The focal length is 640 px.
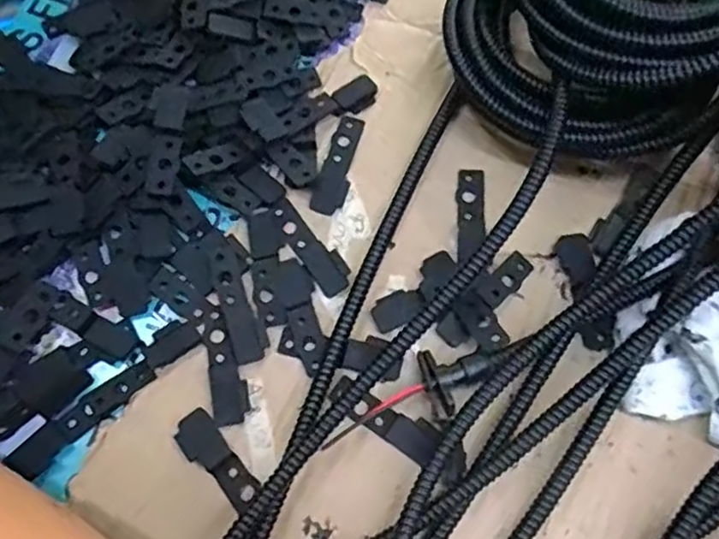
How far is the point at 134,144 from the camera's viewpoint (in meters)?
0.29

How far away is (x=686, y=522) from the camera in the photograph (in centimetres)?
23.2

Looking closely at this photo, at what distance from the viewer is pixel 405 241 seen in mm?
290

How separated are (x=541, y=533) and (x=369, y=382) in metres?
0.09

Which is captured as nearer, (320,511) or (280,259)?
(320,511)

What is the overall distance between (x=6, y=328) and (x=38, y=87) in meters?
0.12

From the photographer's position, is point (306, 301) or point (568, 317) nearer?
point (568, 317)

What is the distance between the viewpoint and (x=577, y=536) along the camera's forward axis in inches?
9.83

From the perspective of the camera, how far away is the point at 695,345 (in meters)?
0.25

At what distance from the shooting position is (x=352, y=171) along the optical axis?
304mm

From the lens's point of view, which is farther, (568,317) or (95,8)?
(95,8)

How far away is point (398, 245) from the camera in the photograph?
0.29 meters

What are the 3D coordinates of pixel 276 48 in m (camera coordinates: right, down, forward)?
(-0.042, -0.111, 0.318)

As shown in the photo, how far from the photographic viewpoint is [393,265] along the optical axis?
0.940 feet

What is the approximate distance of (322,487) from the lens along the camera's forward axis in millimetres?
254

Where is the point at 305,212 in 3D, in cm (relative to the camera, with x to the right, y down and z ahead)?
(-2.5, -2.6, 29.5)

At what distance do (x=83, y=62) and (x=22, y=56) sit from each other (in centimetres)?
3.4

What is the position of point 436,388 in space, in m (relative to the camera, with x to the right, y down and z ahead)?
(0.031, 0.048, 0.257)

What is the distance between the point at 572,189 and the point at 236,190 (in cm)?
15.7

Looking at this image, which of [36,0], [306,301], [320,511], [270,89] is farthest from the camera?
[36,0]

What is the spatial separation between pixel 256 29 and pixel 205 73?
0.115 ft

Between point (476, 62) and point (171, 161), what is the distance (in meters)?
0.14

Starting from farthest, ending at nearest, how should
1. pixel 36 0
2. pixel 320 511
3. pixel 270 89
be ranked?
pixel 36 0
pixel 270 89
pixel 320 511
